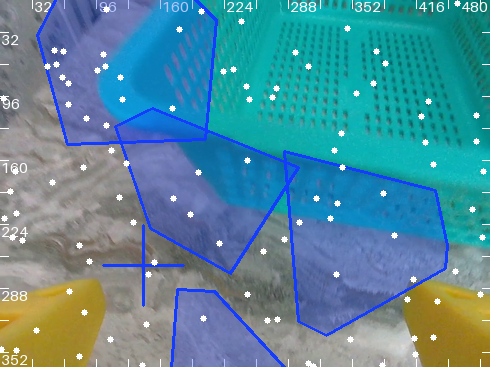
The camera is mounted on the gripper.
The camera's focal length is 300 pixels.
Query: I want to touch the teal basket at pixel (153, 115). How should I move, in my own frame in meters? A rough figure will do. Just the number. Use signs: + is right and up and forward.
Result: -0.03, +0.05, +0.04
